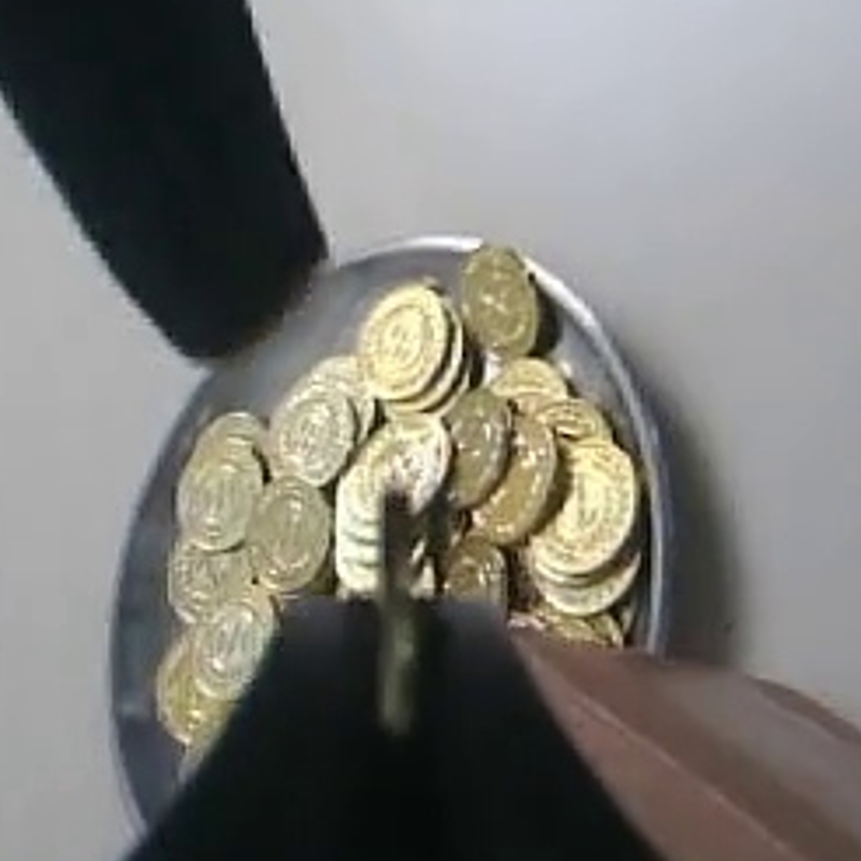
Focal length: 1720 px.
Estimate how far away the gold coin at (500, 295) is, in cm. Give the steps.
Actual span: about 2.9 cm
Endpoints: (500, 250), (500, 355)
Apparent span = 355 - 250 = 105 px
Depth = focal length * actual span / apparent span = 1720 * 2.9 / 105 = 47.5 cm
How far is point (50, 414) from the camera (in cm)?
62.4
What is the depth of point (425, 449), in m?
0.480
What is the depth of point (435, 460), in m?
0.477
